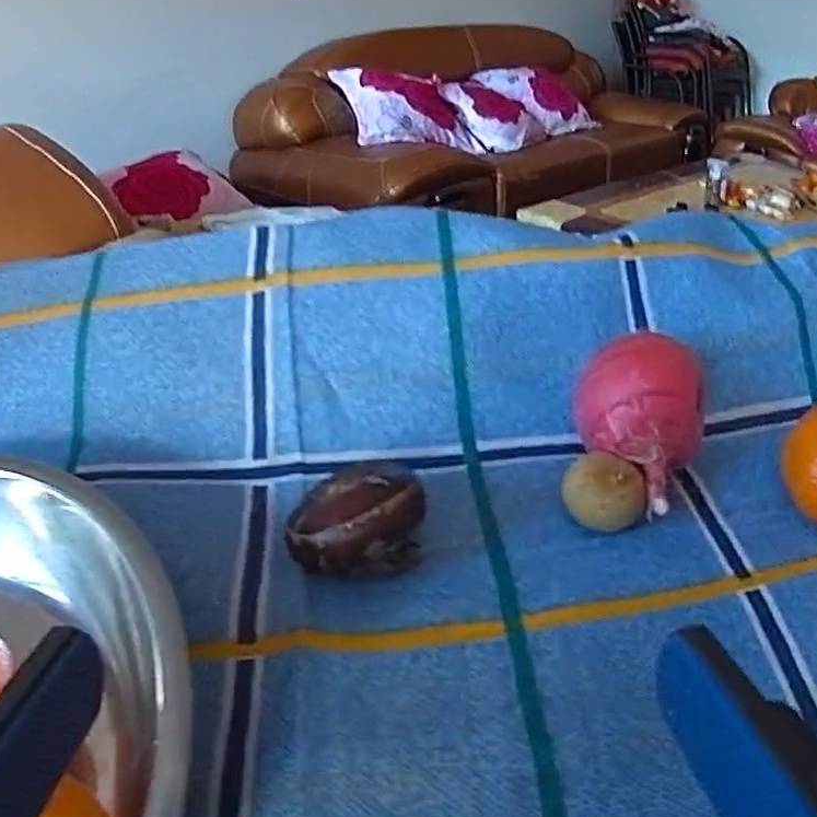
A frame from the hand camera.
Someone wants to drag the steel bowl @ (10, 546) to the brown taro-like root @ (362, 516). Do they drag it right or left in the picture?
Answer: Right.
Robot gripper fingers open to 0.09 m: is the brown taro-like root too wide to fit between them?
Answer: No.
